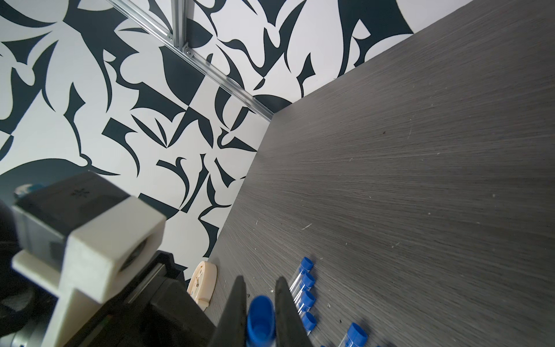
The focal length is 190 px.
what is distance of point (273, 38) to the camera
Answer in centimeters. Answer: Point (273, 38) appears at a camera distance of 51.0 cm.
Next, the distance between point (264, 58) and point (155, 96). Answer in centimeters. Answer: A straight line from point (264, 58) to point (155, 96) would be 39.0 cm long.
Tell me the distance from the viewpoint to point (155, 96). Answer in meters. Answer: Point (155, 96) sits 0.661 m from the camera.
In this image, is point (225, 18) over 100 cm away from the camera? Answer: no
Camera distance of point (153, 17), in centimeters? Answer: In this image, the depth of point (153, 17) is roughly 62.6 cm.
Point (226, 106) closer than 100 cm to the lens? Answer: yes
